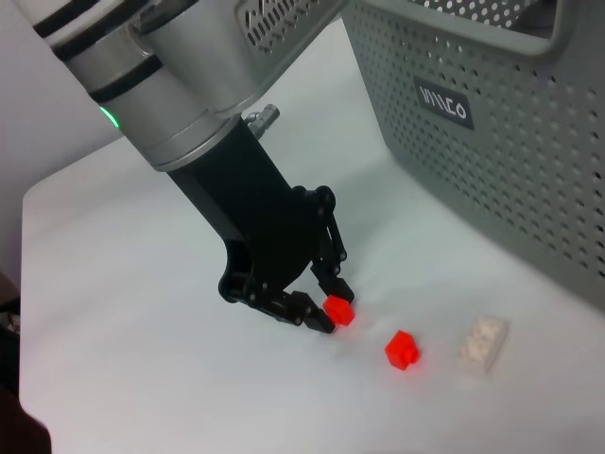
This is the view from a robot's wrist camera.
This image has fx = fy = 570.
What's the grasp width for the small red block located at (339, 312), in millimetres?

roughly 22 millimetres

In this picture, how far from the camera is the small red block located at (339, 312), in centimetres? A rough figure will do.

roughly 36 centimetres

